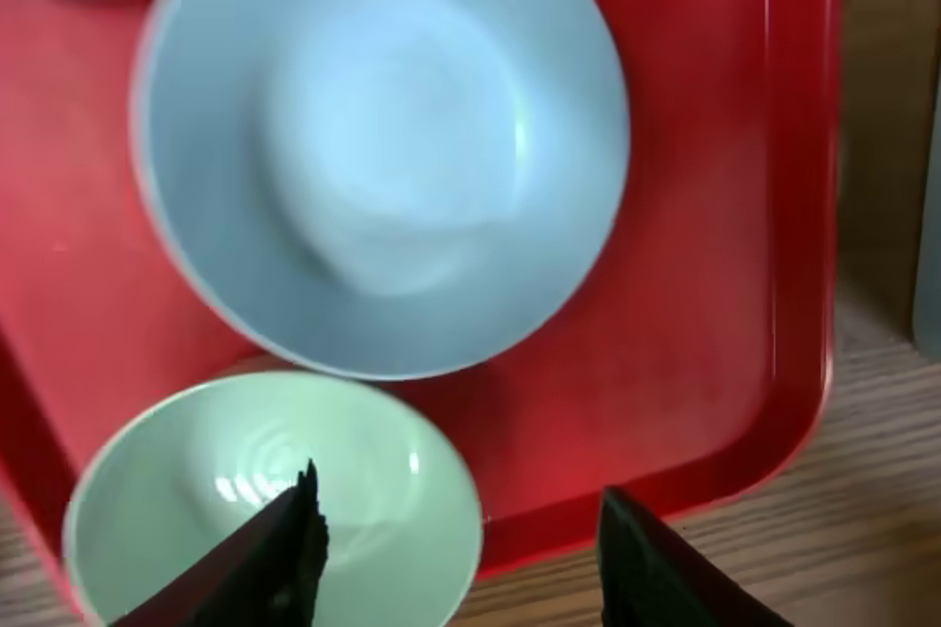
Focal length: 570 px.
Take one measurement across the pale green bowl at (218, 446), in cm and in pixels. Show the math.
Actual size ≈ 11.9 cm
Edge pixels: (72, 499), (476, 499)
Size in pixels = 476 - 72 = 404 px
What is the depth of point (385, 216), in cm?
18.8
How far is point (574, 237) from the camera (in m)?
0.170
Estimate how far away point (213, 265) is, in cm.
15.3
